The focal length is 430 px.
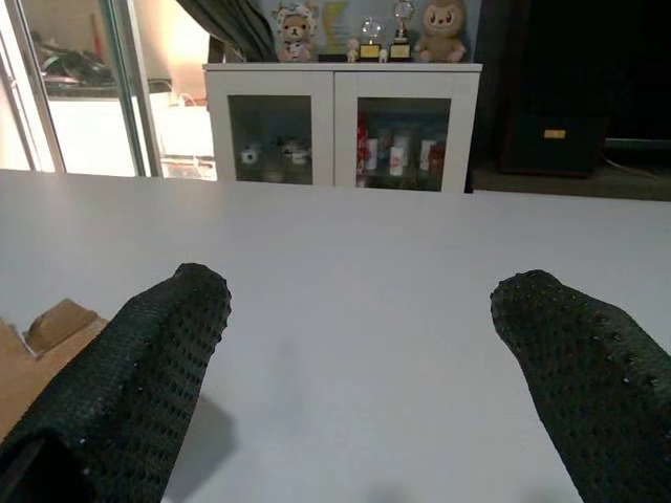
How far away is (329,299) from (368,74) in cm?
79.0

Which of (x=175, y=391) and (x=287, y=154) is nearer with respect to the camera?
(x=175, y=391)

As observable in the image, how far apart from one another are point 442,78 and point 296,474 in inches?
36.88

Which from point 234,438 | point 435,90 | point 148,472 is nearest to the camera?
point 148,472

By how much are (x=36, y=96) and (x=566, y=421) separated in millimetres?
1914

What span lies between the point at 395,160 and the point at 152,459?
1.062 meters

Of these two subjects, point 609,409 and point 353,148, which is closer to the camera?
point 609,409

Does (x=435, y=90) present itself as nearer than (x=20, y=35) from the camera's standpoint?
Yes

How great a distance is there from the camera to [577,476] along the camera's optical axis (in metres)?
0.076

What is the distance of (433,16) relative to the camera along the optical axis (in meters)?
1.090

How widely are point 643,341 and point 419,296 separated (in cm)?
27.2

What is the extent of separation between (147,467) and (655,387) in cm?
7.7

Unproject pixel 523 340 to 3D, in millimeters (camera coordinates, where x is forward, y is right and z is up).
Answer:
(92, 42, -20)

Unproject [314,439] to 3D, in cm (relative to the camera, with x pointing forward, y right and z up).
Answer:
(21.2, -1.0, -9.7)

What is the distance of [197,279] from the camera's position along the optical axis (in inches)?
3.44

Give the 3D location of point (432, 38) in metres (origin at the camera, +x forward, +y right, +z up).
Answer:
(1.118, 0.264, 0.559)

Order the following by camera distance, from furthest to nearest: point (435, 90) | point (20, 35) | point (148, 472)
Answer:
point (20, 35) > point (435, 90) > point (148, 472)

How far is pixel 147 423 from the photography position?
0.066 m

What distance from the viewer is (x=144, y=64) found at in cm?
141.9

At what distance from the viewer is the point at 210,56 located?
1.283 metres

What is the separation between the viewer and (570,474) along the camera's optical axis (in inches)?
3.04

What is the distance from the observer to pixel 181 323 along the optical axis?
7.6 centimetres

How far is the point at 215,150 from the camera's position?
3.715 ft
